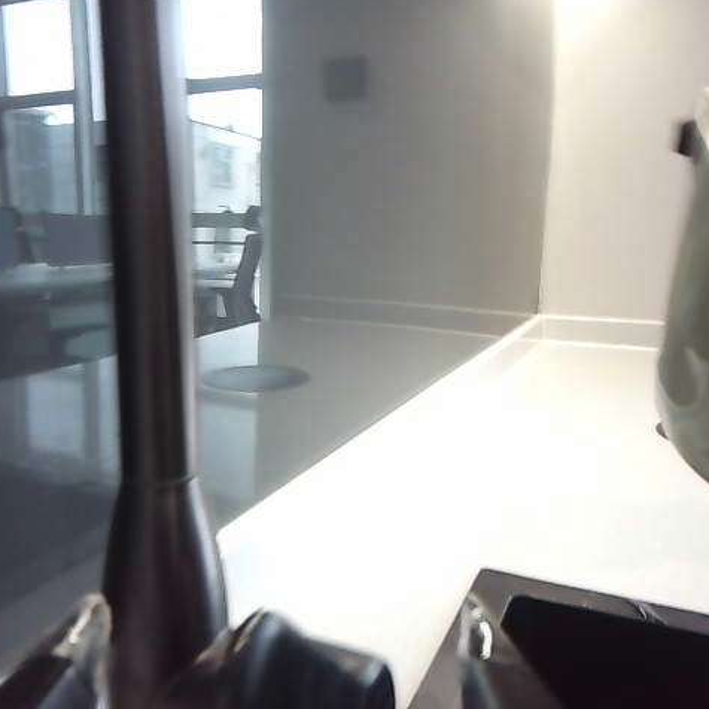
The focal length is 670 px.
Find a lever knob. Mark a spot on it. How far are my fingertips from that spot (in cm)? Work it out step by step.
Where the fingertips would meet: at (281, 624), depth ≈ 9.5 cm
Lever knob: at (304, 676), depth ≈ 14.7 cm
Forward = object depth − fingertip depth = 14.7 − 9.5 = 5.2 cm
Right of the fingertips ≈ 0.0 cm
Down from the fingertips ≈ 3.2 cm
Straight-line distance = √(forward² + right² + down²) = √(5.2² + 0.0² + 3.2²) = 6.1 cm
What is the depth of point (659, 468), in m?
0.643
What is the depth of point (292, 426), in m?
0.489
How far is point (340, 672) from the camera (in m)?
0.168
